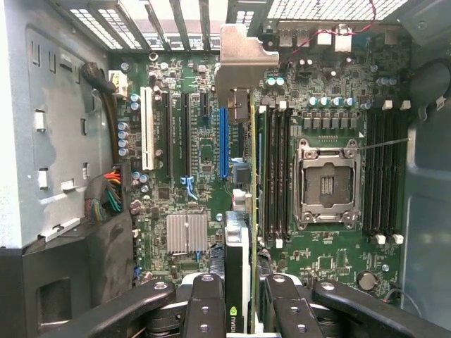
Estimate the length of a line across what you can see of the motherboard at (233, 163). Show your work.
Actual span ≈ 31.3 cm
Opposite edges: (123, 161), (403, 167)
Apparent span = √((403 - 123)² + (167 - 161)²) = 280 px
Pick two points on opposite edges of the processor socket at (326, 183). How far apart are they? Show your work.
Actual span ≈ 8.3 cm
Opposite edges: (325, 221), (327, 147)
Apparent span = √((327 - 325)² + (221 - 147)²) = 74 px
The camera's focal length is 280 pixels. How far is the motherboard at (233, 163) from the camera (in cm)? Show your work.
Depth = focal length · actual span / apparent span = 280 · 31.3 / 280 = 31.3 cm
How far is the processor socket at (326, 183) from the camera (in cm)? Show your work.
Depth = focal length · actual span / apparent span = 280 · 8.3 / 74 = 31.4 cm
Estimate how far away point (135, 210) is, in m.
0.300
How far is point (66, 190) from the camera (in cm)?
21.3
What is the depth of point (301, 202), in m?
0.311
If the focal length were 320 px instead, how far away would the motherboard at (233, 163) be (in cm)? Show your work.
Depth = focal length · actual span / apparent span = 320 · 31.3 / 280 = 35.8 cm
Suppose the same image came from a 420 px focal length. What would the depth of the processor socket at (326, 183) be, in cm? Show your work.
Depth = focal length · actual span / apparent span = 420 · 8.3 / 74 = 47.1 cm
